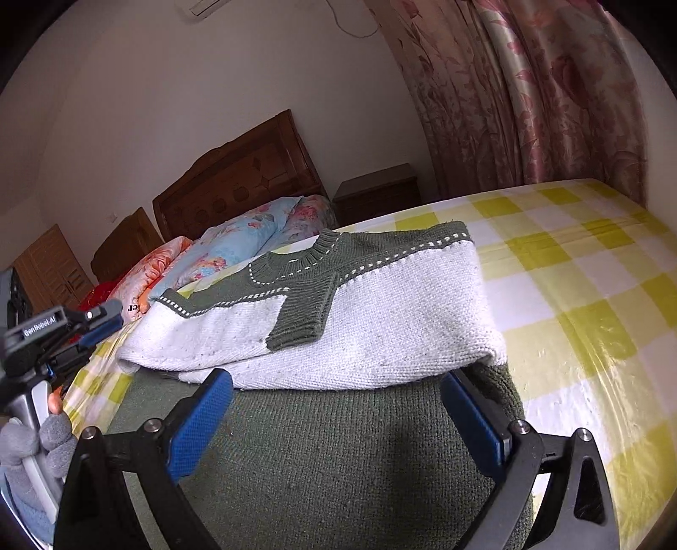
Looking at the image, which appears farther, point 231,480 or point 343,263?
point 343,263

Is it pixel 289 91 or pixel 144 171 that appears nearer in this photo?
pixel 289 91

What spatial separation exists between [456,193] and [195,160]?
1796 millimetres

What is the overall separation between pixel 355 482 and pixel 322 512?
0.03m

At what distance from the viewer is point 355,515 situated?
95 mm

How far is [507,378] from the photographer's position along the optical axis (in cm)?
11.2

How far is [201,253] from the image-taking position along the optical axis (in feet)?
3.43

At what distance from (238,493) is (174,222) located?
7.484ft

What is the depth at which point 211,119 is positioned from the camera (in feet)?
4.52

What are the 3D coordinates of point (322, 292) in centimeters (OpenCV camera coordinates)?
(-1.4, -0.1, 23.4)

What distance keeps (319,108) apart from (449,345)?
166.5 cm

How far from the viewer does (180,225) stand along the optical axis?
1830 millimetres

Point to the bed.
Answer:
(592, 296)

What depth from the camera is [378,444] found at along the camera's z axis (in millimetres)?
124

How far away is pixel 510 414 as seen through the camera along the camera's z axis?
0.10 metres

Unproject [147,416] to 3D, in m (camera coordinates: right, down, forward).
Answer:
(-0.205, 0.133, 0.202)

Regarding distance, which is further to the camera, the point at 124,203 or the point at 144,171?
the point at 124,203

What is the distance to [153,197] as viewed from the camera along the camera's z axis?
5.861 ft
